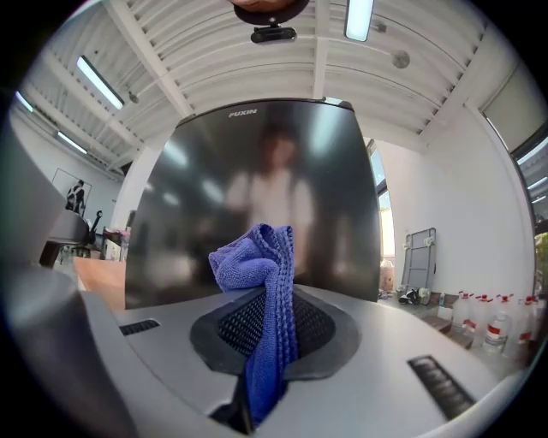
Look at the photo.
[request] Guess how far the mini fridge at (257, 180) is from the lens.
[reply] ~15.1 centimeters
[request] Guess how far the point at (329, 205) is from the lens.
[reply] ~13.6 centimeters
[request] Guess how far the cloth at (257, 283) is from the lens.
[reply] ~9.7 centimeters
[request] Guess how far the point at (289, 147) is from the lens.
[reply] ~15.8 centimeters
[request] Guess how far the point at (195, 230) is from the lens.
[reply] ~14.6 centimeters
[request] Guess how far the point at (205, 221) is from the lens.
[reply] ~14.6 centimeters
